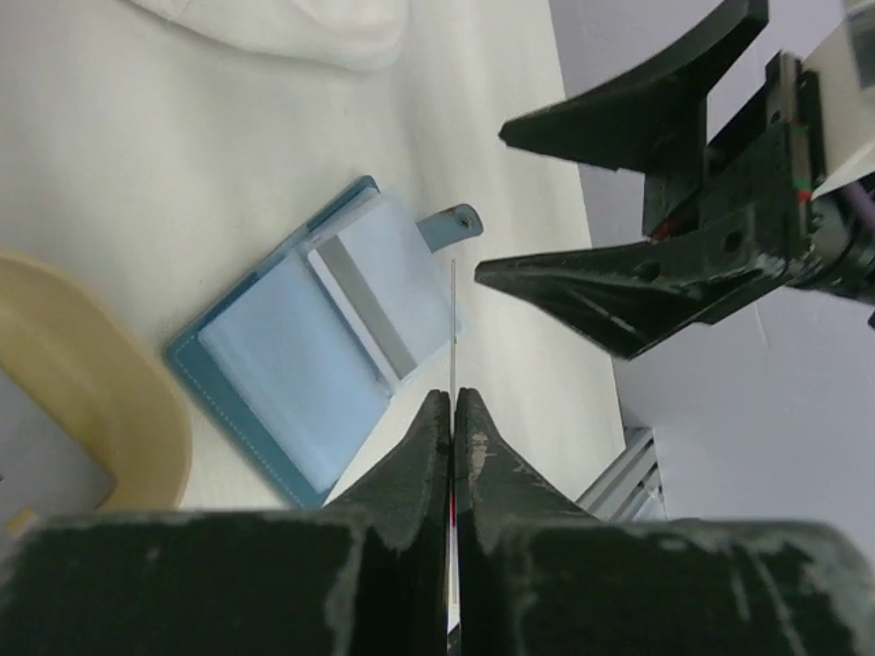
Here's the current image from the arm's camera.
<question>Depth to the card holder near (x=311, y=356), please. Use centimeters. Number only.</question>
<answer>27.7</answer>
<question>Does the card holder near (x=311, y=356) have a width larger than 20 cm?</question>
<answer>No</answer>
